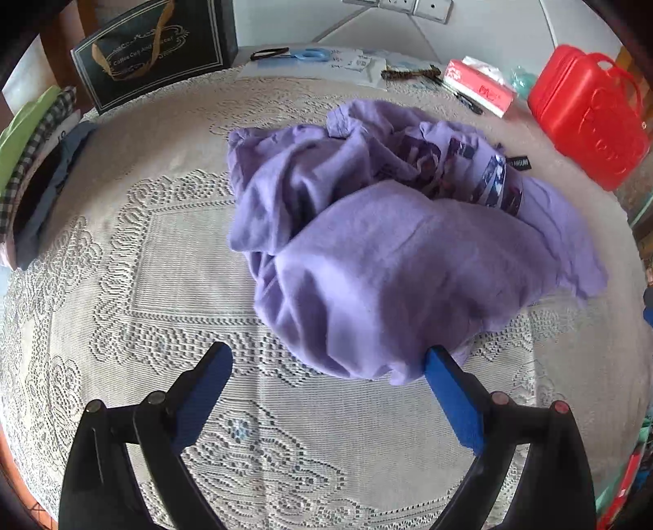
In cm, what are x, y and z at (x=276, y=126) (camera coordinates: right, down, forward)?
(-5.0, -14.9, 21.7)

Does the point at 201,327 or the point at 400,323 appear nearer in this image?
the point at 400,323

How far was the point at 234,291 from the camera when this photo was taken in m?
0.157

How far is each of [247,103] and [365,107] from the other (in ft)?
0.479

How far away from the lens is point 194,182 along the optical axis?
188 mm

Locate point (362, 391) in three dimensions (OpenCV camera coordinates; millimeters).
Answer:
(22, 71, 140)

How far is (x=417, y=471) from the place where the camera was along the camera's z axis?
0.393 feet

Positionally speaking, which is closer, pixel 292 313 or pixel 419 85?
pixel 292 313

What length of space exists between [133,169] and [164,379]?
22.0cm

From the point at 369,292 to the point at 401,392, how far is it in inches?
3.40

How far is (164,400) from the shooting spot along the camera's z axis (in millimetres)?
63

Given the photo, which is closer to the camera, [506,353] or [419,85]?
[506,353]

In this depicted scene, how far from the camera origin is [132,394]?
12.4cm

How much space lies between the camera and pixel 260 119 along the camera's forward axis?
0.727ft

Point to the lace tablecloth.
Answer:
(143, 265)

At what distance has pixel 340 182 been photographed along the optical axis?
11.4cm

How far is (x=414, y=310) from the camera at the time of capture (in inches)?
4.07

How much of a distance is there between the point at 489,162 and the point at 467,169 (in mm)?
21
